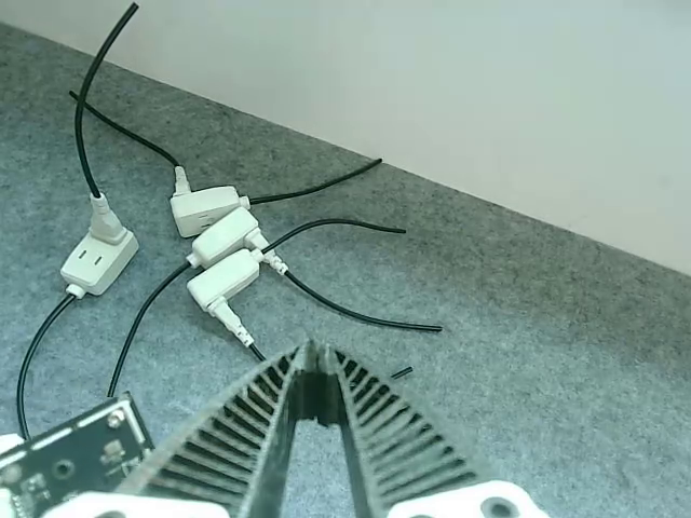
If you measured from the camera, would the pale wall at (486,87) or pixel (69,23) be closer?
That would be the pale wall at (486,87).
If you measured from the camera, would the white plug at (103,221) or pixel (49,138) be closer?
That would be the white plug at (103,221).
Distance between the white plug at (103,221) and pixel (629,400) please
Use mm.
I get 400 mm.
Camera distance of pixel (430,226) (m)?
Depth: 0.415 m.
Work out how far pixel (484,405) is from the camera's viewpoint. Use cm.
It's roughly 34.9 cm from the lens.
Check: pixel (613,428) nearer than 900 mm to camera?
yes
